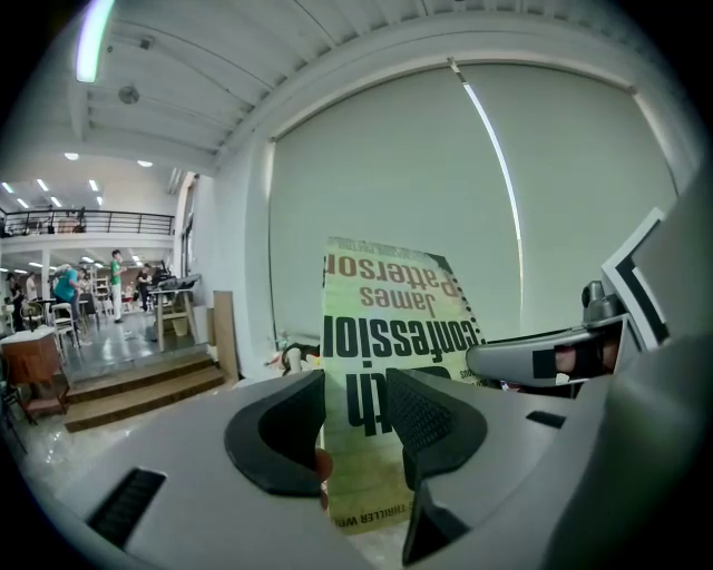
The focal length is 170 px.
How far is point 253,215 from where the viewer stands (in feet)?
4.156

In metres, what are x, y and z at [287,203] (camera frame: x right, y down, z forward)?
(-0.551, -0.686, 1.260)

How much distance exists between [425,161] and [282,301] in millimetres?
1408

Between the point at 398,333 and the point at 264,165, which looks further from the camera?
the point at 264,165

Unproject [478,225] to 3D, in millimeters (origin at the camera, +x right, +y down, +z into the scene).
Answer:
(580, -282, 657)

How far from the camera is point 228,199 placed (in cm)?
141.1

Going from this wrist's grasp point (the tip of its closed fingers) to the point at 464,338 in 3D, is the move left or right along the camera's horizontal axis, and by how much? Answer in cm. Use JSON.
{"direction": "right", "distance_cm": 8.9}

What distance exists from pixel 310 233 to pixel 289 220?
27.7 cm

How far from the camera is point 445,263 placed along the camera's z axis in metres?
0.173

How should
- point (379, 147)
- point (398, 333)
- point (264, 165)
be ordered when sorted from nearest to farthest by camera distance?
point (398, 333) < point (379, 147) < point (264, 165)

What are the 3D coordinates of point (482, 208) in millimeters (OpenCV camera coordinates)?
(606, -364, 638)

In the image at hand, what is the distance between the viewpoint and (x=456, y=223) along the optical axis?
71.0cm

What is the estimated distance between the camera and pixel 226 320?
1491 millimetres

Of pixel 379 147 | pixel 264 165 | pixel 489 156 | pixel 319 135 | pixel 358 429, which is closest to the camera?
pixel 358 429

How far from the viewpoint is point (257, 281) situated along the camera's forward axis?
1331 mm

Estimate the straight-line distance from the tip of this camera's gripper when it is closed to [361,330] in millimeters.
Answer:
23

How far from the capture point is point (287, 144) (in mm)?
1254

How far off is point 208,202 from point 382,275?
2969 millimetres

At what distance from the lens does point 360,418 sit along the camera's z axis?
0.299 ft

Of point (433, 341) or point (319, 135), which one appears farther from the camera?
point (319, 135)

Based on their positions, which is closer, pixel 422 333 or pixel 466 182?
pixel 422 333

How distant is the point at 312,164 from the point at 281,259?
0.811 metres

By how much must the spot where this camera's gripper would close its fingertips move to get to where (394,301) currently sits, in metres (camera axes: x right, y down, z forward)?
(0.025, -0.041, 0.025)

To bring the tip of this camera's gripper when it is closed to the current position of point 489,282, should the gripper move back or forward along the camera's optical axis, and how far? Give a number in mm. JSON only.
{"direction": "forward", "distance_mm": 541}

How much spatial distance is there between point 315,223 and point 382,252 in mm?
1093

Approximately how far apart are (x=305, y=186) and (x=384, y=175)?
25.01 inches

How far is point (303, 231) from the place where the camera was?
1187 millimetres
